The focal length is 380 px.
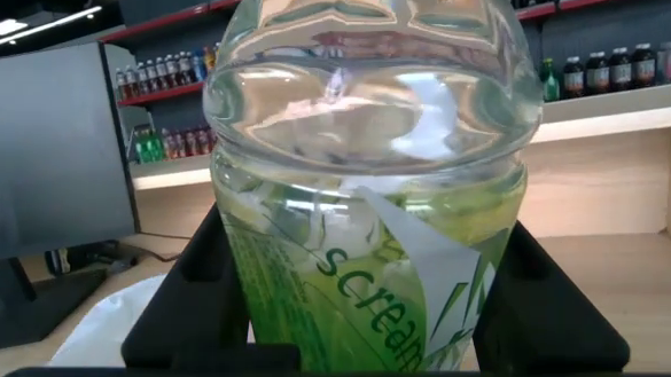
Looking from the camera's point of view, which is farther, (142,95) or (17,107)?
(142,95)

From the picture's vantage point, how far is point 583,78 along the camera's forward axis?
1.621 metres

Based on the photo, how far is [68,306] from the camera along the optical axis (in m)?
0.551

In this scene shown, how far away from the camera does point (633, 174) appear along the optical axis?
0.470 meters

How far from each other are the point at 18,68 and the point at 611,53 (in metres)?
1.987

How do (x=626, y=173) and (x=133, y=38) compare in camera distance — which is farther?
(x=133, y=38)

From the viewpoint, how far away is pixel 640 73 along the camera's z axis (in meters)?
1.524

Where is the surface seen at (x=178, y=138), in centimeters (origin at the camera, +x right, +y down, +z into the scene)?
(-86.7, -27.8, 203.6)

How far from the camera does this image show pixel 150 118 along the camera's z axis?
83.33 inches

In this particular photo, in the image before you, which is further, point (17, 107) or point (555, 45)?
point (555, 45)

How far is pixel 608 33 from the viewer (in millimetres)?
1582

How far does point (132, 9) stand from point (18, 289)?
1897mm

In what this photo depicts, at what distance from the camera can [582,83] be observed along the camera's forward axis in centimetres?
162.2

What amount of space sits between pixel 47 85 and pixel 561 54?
187.3 centimetres

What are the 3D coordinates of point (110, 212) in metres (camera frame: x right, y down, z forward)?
(-0.307, 0.033, 0.501)

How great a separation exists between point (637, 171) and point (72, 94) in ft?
2.449

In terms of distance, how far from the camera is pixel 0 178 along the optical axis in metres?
0.506

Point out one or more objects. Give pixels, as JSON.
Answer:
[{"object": "bottle", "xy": [368, 205]}]
